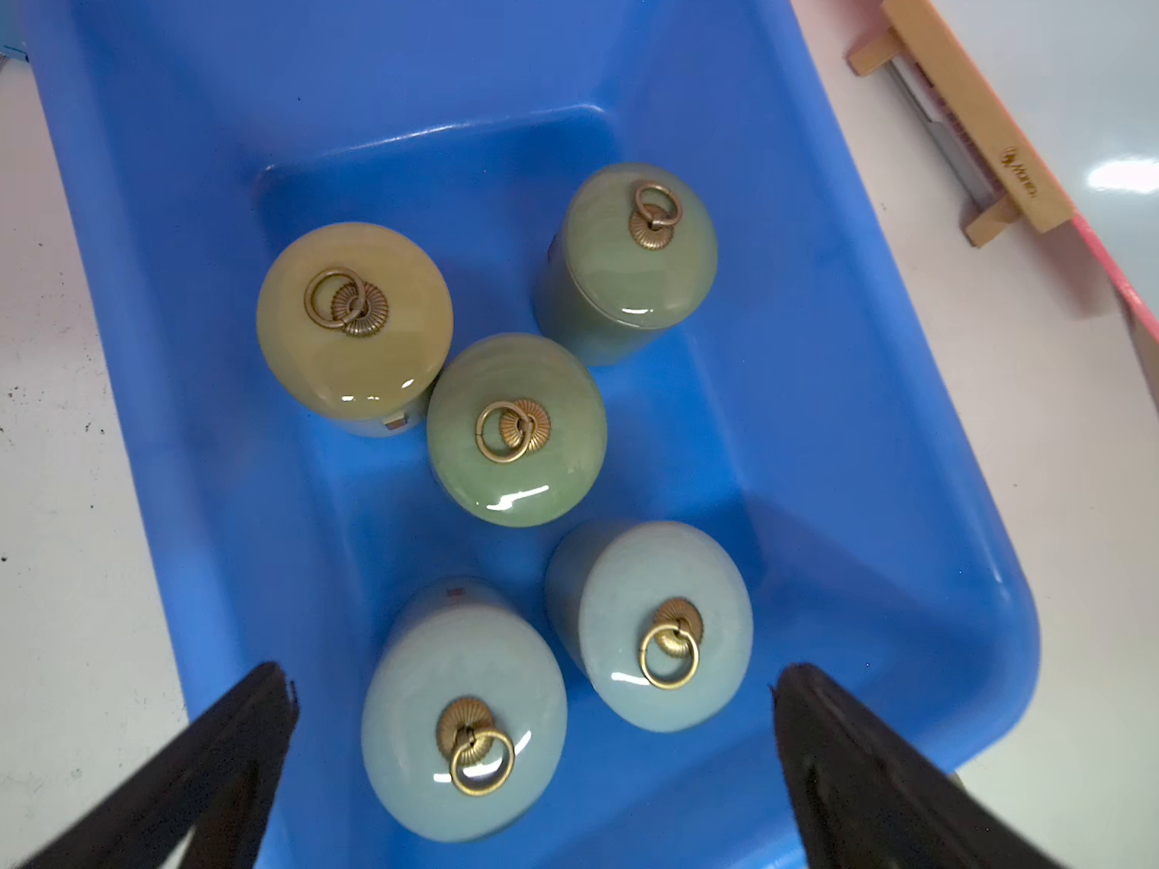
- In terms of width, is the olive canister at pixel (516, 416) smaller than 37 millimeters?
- no
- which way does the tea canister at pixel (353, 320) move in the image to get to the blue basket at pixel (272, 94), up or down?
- up
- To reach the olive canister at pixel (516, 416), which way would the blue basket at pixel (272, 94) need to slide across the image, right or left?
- right
